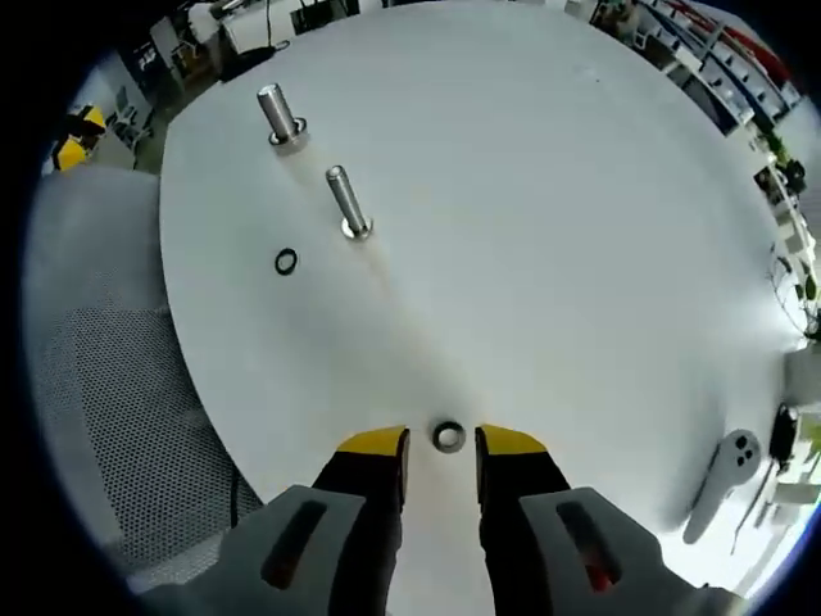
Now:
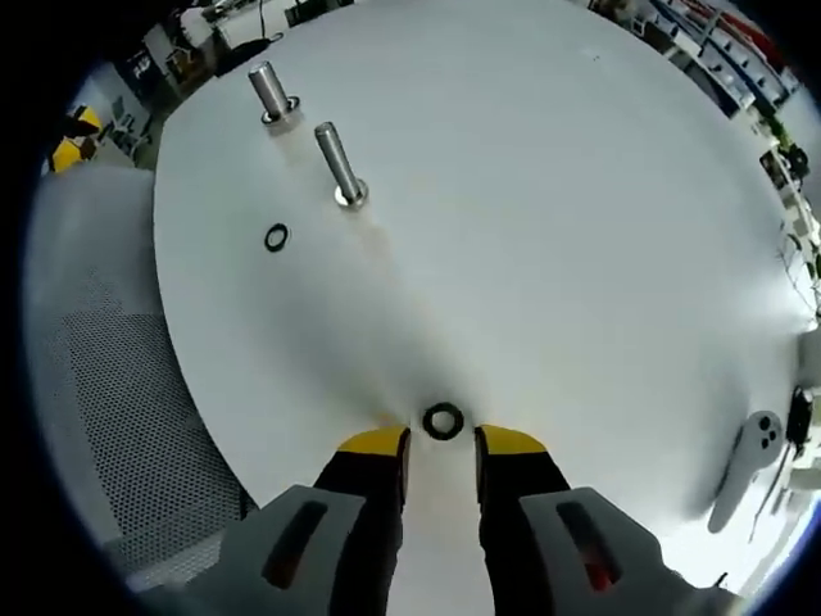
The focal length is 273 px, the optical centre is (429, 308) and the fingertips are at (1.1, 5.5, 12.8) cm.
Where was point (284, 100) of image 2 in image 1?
[291, 122]
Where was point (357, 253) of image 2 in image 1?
[362, 281]
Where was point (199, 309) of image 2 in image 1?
[208, 320]
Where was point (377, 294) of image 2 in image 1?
[381, 320]
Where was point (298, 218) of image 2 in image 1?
[306, 242]
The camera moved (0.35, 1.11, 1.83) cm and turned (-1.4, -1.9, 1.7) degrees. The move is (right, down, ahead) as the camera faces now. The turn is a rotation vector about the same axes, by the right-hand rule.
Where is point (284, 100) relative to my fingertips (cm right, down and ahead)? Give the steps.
In image 1: (291, 122)
Lens distortion: too large to triangulate
Depth by eye ≈ 14.6 cm
Right of the camera ≈ -11.6 cm
Down from the camera ≈ -16.6 cm
From the fingertips = (right, down, depth) - fingertips = (-11.6, -16.6, 14.6) - (1.1, 5.5, 12.8) = (-12.7, -22.1, 1.8) cm
Would closing now pinch that exact spot? no
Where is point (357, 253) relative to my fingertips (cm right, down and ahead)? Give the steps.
In image 1: (362, 281)
Lens distortion: too large to triangulate
Depth by eye ≈ 14.3 cm
Right of the camera ≈ -3.9 cm
Down from the camera ≈ -3.0 cm
From the fingertips = (right, down, depth) - fingertips = (-3.9, -3.0, 14.3) - (1.1, 5.5, 12.8) = (-5.0, -8.5, 1.5) cm
Would closing now pinch that exact spot? no
